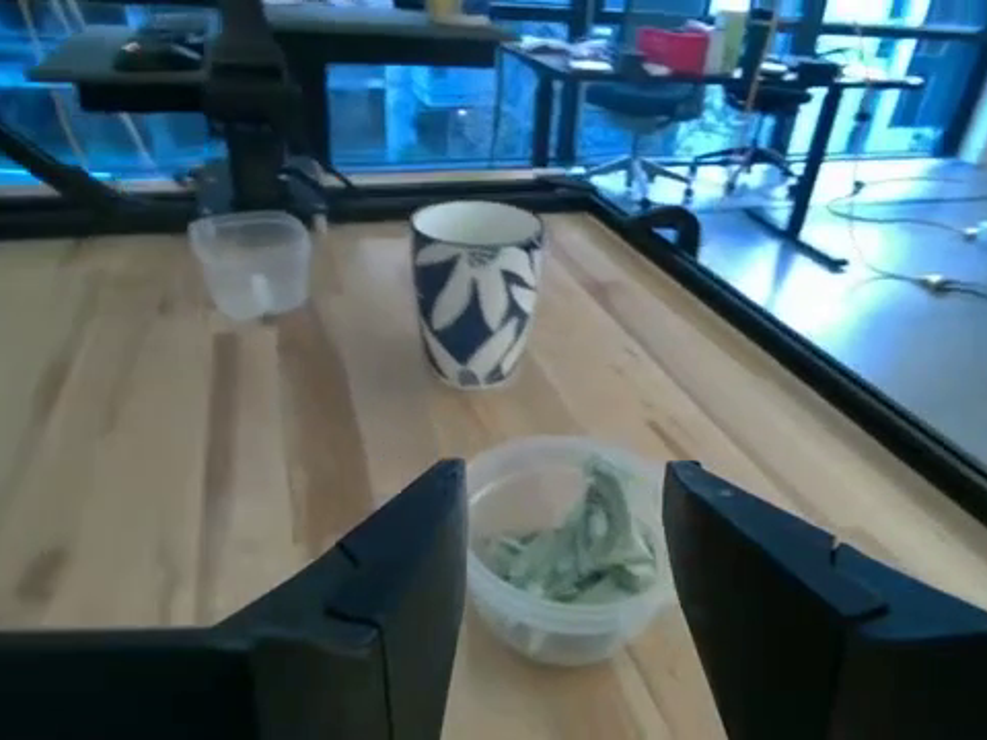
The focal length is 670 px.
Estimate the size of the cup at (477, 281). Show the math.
Physical span ≈ 12.7 cm
Endpoints: (477, 202), (477, 387)
Apparent span = 387 - 202 = 185 px
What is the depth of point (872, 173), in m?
4.056
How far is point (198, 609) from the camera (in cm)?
29.0
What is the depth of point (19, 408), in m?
0.407
